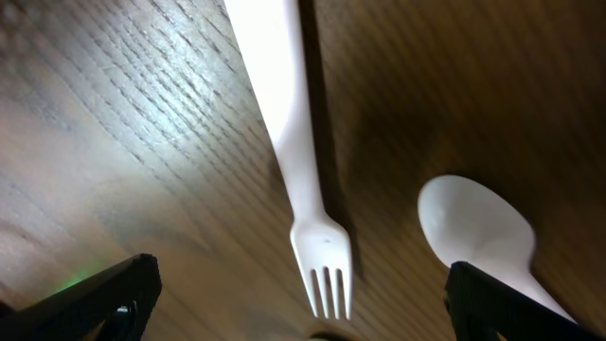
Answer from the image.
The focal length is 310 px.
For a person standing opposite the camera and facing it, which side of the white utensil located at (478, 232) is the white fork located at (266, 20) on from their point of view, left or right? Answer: right
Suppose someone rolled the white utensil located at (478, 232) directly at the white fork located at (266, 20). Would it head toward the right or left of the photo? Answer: left
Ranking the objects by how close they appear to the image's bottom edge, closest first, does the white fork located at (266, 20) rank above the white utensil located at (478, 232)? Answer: no
